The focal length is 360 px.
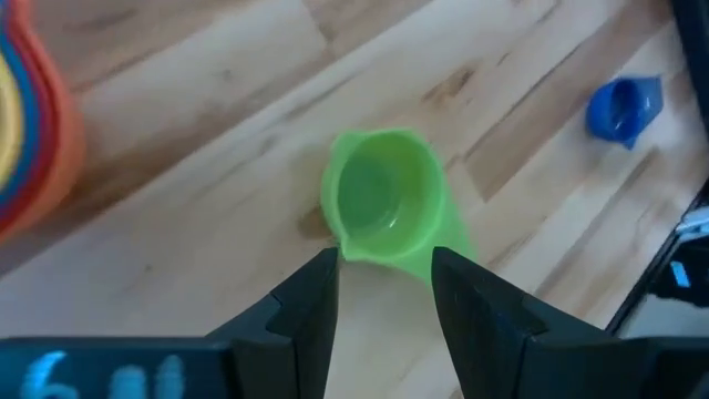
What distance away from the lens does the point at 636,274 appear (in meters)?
0.349

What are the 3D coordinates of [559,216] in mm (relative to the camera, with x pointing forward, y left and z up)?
(291, -165, -11)

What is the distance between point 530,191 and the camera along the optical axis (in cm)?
27.3

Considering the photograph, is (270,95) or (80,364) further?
(270,95)

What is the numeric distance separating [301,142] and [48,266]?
0.400ft

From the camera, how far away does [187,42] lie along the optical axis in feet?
0.539

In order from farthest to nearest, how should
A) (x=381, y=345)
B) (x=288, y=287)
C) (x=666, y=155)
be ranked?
(x=666, y=155) > (x=381, y=345) > (x=288, y=287)

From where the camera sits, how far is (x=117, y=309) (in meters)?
0.157

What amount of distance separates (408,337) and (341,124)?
0.453ft

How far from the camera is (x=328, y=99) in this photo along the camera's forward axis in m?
0.196

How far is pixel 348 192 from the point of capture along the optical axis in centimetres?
19.9

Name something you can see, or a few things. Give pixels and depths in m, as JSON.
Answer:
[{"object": "green measuring cup", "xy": [381, 205], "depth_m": 0.207}]

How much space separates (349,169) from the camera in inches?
7.77

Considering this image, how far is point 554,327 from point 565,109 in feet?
0.925

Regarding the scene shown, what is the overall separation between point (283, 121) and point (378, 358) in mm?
150

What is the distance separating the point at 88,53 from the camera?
148mm

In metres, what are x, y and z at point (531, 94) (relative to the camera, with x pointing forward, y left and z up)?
(0.269, -0.131, 0.082)
